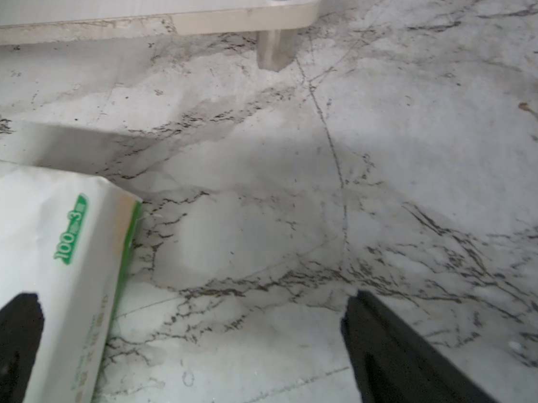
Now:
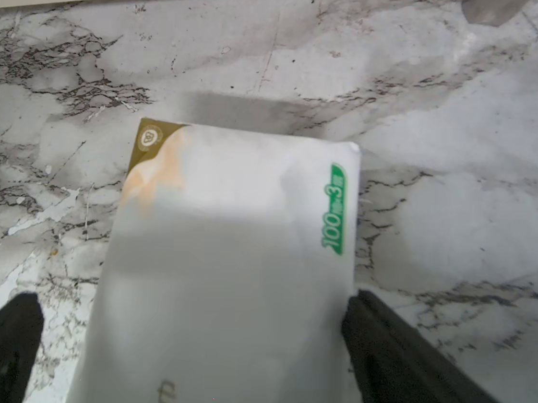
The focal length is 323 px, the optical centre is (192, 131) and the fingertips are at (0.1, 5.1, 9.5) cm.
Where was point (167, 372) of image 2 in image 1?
out of view
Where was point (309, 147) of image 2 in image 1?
[70, 180]
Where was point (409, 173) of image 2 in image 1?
[193, 192]
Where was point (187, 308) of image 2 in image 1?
out of view
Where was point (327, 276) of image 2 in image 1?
[51, 280]
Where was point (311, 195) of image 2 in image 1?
[57, 219]
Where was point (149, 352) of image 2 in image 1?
out of view
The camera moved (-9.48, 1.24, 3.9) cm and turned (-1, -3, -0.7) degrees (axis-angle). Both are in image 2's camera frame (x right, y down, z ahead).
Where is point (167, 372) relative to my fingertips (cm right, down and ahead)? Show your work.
Same point in image 1: out of view, so can't triangulate
Depth ≈ 9.7 cm
Right of the camera ≈ -0.8 cm
Down from the camera ≈ 6.8 cm
From the fingertips = (right, down, depth) - fingertips = (-0.8, 6.8, 9.7) - (0.1, 5.1, 9.5) = (-0.9, 1.7, 0.2) cm
Would the fingertips close on that exact spot? maybe
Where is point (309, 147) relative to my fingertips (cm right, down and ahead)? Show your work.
Same point in image 1: (70, 180)
Lens distortion: small
With the camera's turn undone = (70, 180) rotated by (1, 3, 0.7) degrees = (89, 172)
Disparity in x = 89 - 309 = -220 px
Pixels from centre = 89 - 192 = -103 px
Depth = (focal length × move right - pixels from centre × move ahead) / disparity = (323 × (-9.48) - (-103) × 3.9) / (-220) = (-3062.04 - (-401.7)) / (-220) = -2660.34 / (-220) = 12.1 cm
Right of the camera = (x - centre x) × depth / focal length = (309 - 192) × 12.1 / 323 = 4.4 cm
Down from the camera = (y - centre y) × depth / focal length = (147 - 131) × 12.1 / 323 = 0.6 cm
From the fingertips = (right, down, depth) - fingertips = (4.4, 0.6, 12.1) - (0.1, 5.1, 9.5) = (4.3, -4.5, 2.6) cm
Would the fingertips close on that exact spot? no
